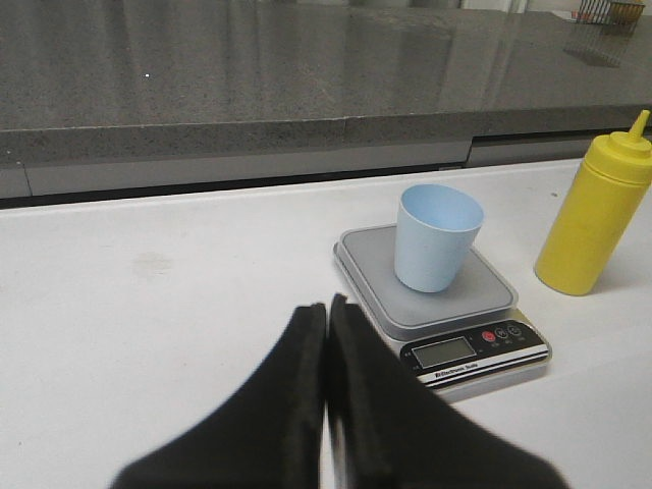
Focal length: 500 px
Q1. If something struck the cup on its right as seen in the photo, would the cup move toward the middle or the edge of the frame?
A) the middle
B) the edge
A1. A

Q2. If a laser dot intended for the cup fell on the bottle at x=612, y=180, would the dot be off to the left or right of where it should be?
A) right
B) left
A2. A

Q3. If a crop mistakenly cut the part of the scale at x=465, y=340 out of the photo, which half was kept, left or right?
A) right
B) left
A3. B

